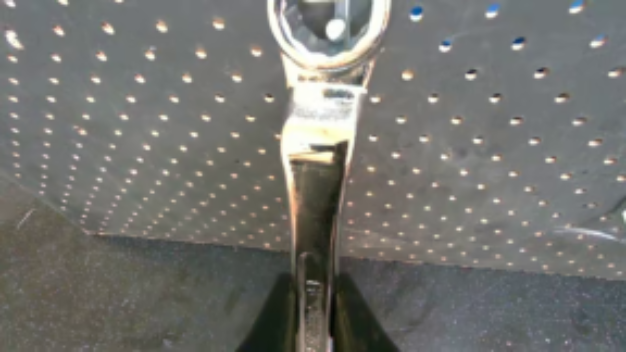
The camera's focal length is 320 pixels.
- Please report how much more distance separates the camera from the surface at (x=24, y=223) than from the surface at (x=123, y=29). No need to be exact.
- roughly 23 cm
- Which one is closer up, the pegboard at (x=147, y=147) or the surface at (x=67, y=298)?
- the pegboard at (x=147, y=147)
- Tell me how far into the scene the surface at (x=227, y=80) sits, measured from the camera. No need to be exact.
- roughly 15 cm
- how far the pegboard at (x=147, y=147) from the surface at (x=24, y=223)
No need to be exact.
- roughly 29 cm
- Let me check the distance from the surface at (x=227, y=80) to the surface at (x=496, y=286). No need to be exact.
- roughly 27 cm
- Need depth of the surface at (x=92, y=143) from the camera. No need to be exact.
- roughly 21 cm
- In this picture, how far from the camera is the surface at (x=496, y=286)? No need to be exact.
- roughly 26 cm
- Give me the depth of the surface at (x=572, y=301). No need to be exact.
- roughly 25 cm
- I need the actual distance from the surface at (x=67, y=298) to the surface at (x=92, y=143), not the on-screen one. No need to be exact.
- roughly 20 cm
